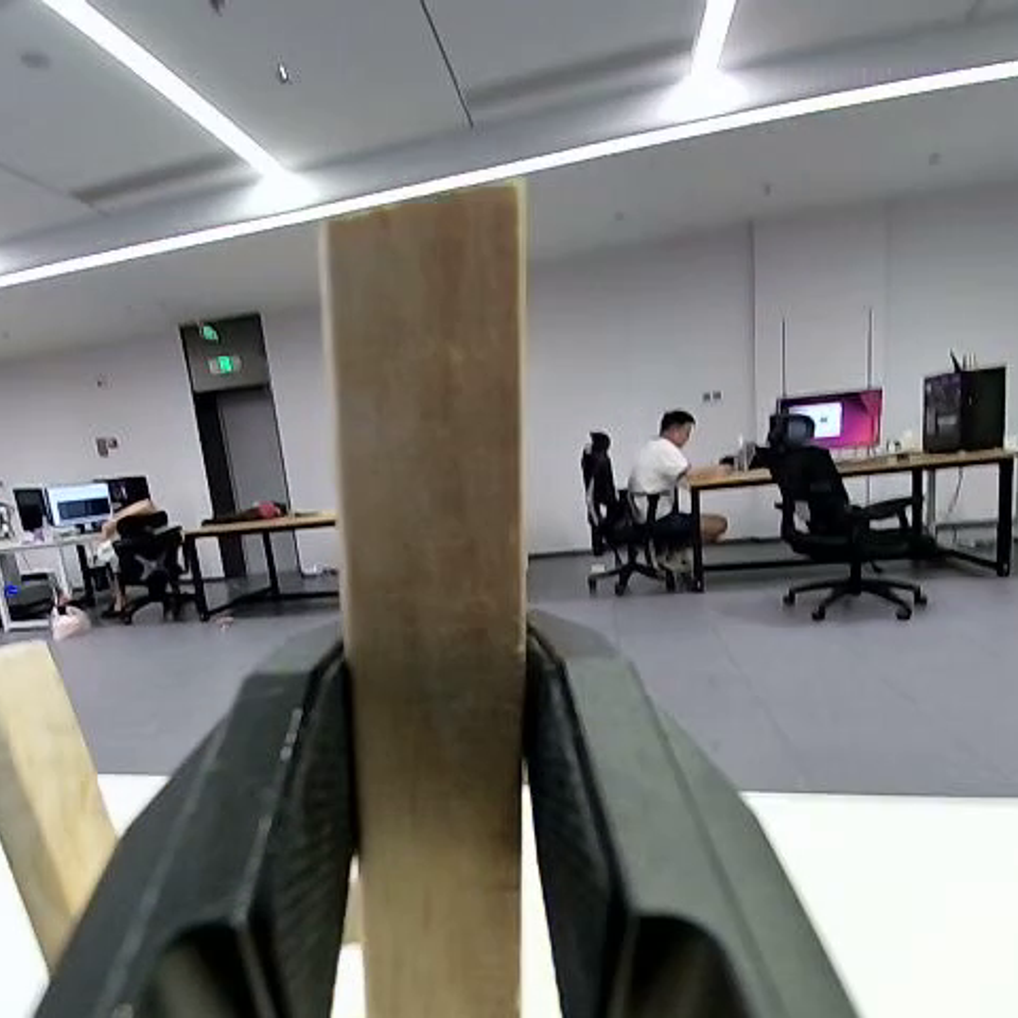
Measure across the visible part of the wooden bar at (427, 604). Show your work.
Real size ≈ 2.3 cm
Edges: (344, 608), (524, 601)
Apparent size = √((524 − 344)² + (608 − 601)²) = 180 px
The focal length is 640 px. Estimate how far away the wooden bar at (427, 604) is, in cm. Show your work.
Distance from the camera = focal length × real size / apparent size = 640 × 2.3 / 180 = 8.2 cm
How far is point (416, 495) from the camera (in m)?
0.08
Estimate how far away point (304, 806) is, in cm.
6.8
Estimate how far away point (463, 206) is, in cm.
7.5
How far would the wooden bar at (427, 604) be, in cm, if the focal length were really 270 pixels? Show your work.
Distance from the camera = focal length × real size / apparent size = 270 × 2.3 / 180 = 3.5 cm
